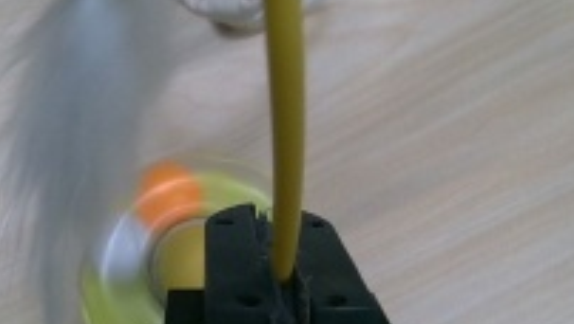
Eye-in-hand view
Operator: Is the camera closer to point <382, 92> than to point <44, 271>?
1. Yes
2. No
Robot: 2
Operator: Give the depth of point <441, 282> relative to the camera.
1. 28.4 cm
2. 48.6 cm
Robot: 1
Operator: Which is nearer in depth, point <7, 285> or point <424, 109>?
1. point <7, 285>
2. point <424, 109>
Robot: 1
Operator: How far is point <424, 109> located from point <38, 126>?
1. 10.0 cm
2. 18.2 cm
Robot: 2
